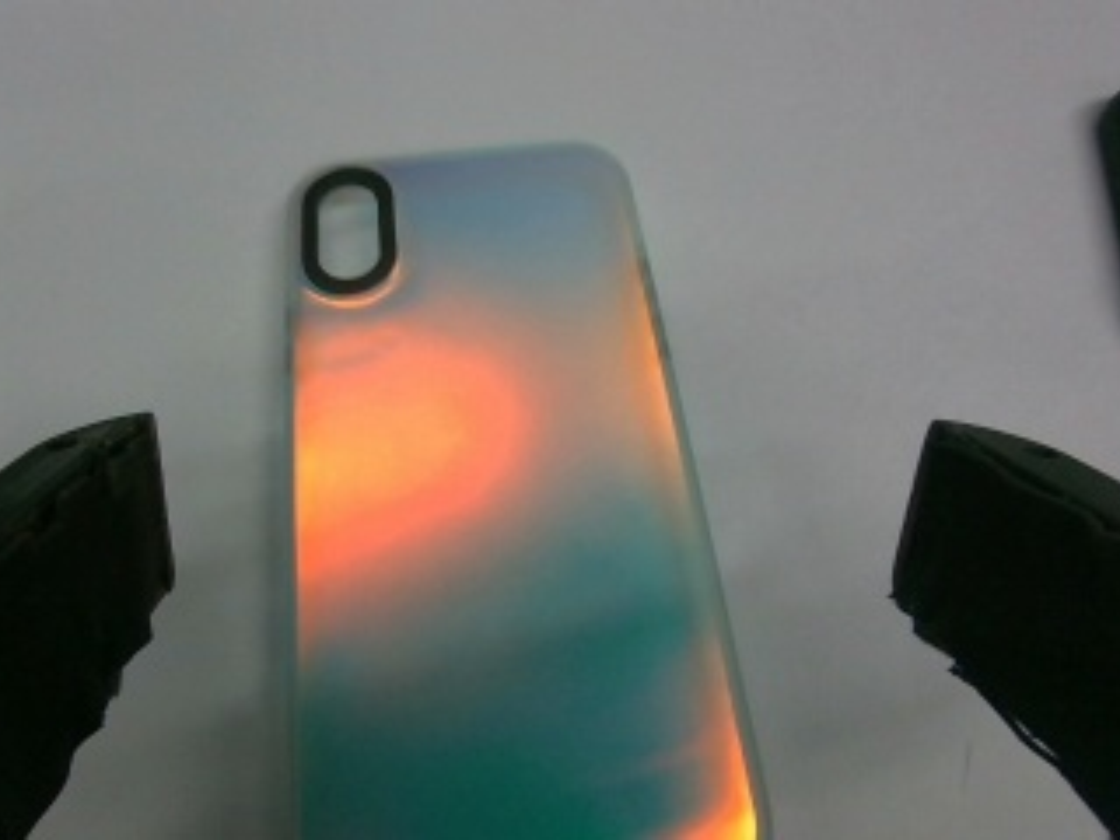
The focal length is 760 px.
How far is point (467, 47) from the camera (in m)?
0.193
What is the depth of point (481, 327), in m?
0.156
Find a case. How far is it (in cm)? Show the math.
Location: (516, 673)
Endpoints: (296, 497), (695, 492)
Span in pixels = √((695 − 296)² + (497 − 492)²) = 399 px
Real span ≈ 7.5 cm
Distance from the camera = focal length × real span ÷ span in pixels = 760 × 7.5 ÷ 399 = 14.3 cm
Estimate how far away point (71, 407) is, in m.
0.153
